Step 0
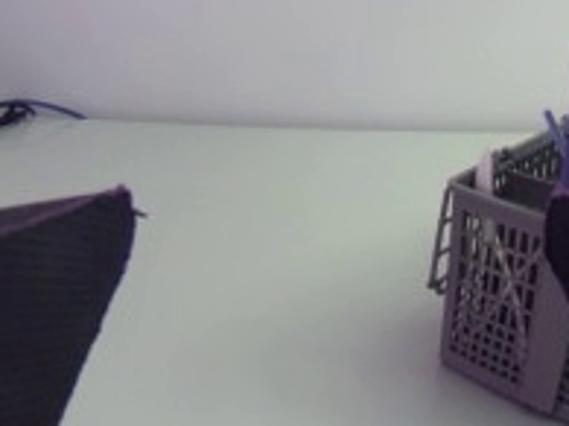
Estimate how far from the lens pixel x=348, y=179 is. about 650 millimetres
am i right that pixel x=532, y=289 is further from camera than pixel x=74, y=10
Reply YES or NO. NO
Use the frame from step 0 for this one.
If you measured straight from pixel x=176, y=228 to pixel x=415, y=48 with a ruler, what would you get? about 385 millimetres
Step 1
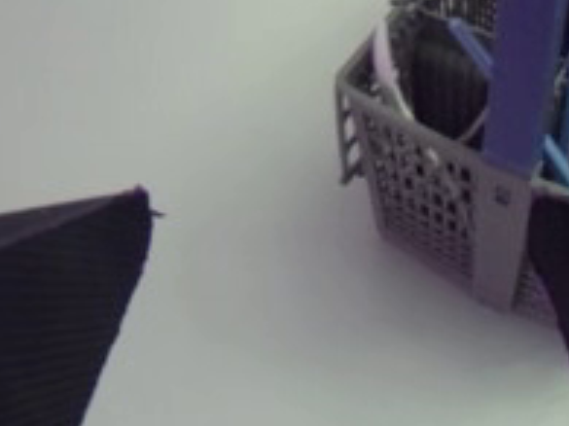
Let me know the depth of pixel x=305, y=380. about 308 millimetres
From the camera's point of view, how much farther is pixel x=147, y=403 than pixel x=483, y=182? about 89 millimetres
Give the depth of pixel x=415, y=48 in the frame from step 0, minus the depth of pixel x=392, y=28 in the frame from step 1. 500 millimetres
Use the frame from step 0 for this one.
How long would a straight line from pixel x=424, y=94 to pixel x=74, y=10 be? about 454 millimetres
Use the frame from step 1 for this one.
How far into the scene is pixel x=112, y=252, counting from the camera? about 96 millimetres
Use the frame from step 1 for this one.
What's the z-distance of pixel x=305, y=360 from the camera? about 313 millimetres
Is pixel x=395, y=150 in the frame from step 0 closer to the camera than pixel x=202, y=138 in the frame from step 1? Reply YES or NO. NO
